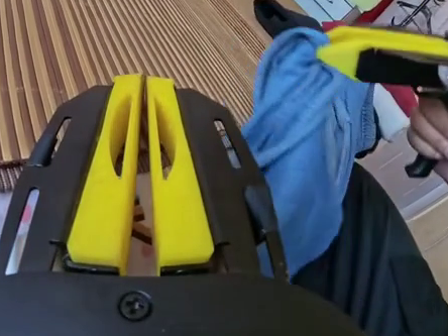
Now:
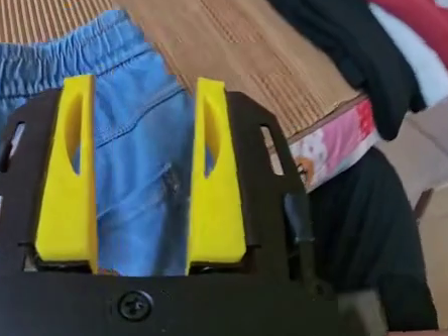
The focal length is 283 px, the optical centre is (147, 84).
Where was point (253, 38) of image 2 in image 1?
[258, 43]
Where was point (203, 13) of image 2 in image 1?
[218, 11]
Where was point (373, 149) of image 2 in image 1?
[351, 161]
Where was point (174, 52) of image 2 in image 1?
[206, 27]
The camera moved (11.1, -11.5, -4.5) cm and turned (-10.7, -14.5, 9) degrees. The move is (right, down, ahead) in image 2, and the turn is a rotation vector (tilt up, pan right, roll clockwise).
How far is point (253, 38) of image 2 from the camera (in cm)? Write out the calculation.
Match in image 1: (258, 43)
Lens distortion: too large to triangulate
Depth ≈ 42.0 cm
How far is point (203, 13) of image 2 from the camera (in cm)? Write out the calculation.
Match in image 1: (218, 11)
Lens distortion: small
Corrected for the turn = (218, 11) rotated by (10.7, 14.5, -9) degrees = (291, -79)
Shift in y = -79 − 13 = -92 px
Pixels from centre = -79 − 84 = -163 px
Depth = (focal length × move down − pixels from centre × move ahead) / shift = (283 × (-11.5) − (-163) × (-4.5)) / (-92) = (-3254.5 − 733.5) / (-92) = -3988 / (-92) = 43.3 cm
